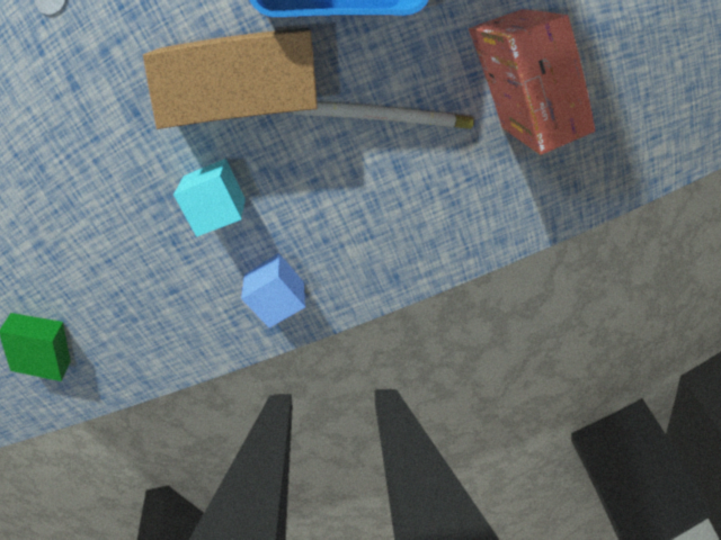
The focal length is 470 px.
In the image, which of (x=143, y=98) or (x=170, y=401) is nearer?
(x=143, y=98)

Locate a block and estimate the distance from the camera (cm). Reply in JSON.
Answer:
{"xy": [211, 197], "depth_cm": 28.0}

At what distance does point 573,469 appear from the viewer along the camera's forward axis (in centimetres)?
193.1

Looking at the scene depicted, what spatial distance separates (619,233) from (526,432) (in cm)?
86.9

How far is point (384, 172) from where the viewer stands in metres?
0.323

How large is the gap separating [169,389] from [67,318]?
11.9 centimetres

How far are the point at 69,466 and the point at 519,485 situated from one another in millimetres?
1945

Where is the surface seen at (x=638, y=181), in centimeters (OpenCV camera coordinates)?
(24.4, -7.6, 35.5)

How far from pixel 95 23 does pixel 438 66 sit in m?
0.227

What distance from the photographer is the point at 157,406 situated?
1332 mm

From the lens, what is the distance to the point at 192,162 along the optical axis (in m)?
0.298

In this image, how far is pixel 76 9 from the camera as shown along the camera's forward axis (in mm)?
226

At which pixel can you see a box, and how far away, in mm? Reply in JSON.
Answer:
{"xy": [231, 78], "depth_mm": 238}

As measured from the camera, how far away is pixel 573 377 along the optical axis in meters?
1.525

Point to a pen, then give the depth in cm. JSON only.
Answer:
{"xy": [389, 115], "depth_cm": 29.2}

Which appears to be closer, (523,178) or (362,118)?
(362,118)

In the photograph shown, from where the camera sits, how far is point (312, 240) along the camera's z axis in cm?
34.4

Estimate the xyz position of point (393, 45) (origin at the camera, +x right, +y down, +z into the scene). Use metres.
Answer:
(0.023, -0.144, 0.275)

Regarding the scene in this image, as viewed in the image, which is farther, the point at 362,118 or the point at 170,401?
the point at 170,401

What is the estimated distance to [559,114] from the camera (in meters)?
0.251
